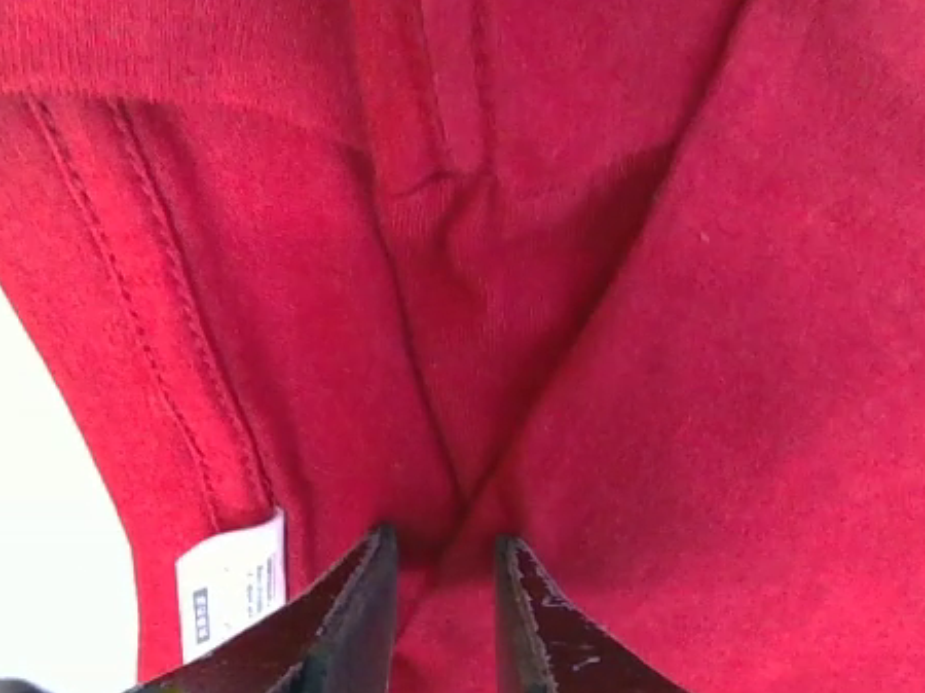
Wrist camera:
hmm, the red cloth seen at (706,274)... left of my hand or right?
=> right
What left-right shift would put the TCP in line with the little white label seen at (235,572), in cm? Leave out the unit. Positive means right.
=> -3.6
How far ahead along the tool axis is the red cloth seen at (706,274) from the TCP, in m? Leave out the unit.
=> 0.018
